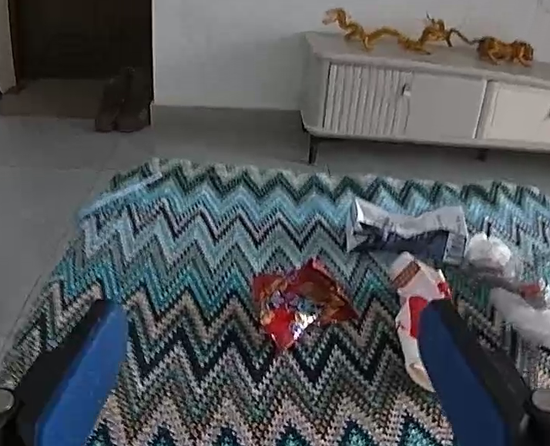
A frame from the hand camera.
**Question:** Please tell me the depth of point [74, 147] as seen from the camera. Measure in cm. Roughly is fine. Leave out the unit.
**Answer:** 172

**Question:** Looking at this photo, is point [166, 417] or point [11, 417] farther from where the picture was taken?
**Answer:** point [166, 417]

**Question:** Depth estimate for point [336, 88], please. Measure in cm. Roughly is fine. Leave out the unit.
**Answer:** 152

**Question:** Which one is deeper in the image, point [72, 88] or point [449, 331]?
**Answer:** point [72, 88]

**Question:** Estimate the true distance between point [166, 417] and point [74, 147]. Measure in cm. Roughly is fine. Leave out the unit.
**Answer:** 163

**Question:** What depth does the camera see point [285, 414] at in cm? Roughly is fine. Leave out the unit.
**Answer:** 32

